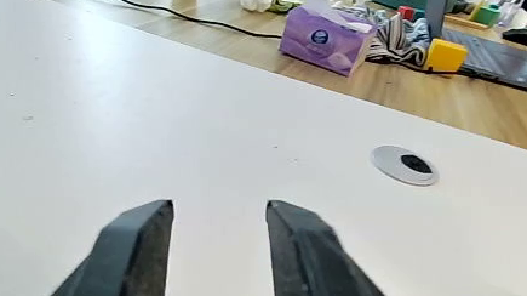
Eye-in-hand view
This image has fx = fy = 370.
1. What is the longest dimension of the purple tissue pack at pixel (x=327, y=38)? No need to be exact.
About 5 inches.
